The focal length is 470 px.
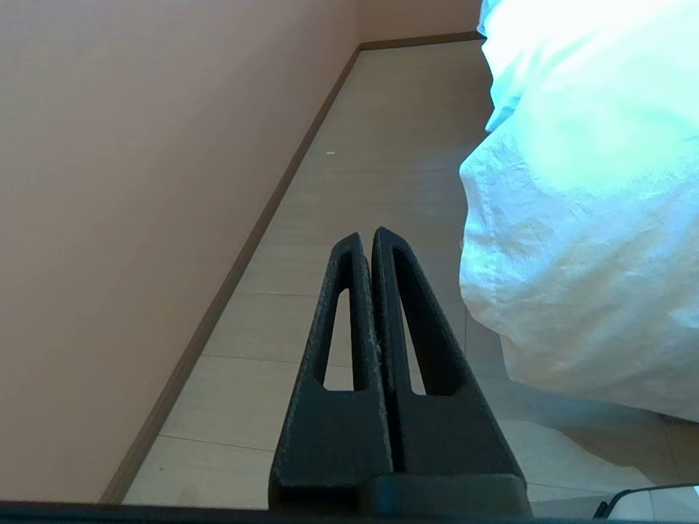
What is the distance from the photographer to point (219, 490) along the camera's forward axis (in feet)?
2.63

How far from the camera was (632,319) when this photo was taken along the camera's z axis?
51.6 centimetres

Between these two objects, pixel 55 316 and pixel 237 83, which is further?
pixel 237 83

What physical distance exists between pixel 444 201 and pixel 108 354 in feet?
3.15

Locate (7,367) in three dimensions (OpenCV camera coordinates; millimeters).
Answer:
(-447, 139, 591)

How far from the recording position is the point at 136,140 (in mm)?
860

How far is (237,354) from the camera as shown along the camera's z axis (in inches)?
40.37

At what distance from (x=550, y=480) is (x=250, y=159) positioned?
1.06 meters

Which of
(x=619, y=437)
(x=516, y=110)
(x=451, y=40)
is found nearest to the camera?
(x=516, y=110)

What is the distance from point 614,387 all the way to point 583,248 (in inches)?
8.54

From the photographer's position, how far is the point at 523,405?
834 mm

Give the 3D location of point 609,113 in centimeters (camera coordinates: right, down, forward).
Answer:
(26.1, -14.9, 48.3)

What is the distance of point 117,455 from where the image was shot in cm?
78.7

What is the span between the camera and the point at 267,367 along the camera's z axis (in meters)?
0.99

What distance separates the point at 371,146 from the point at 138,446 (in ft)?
4.08

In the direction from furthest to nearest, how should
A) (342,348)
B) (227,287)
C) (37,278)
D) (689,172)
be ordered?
(227,287) > (342,348) > (37,278) > (689,172)

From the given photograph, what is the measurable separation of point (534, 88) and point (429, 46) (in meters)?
2.11

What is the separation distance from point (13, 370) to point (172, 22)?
0.76 metres

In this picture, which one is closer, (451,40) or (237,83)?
(237,83)

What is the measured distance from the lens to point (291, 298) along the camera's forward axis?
1.14 m

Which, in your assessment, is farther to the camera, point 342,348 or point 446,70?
point 446,70

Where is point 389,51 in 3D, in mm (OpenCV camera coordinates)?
(213, -1126, 2534)

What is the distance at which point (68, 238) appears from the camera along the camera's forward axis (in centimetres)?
69.8
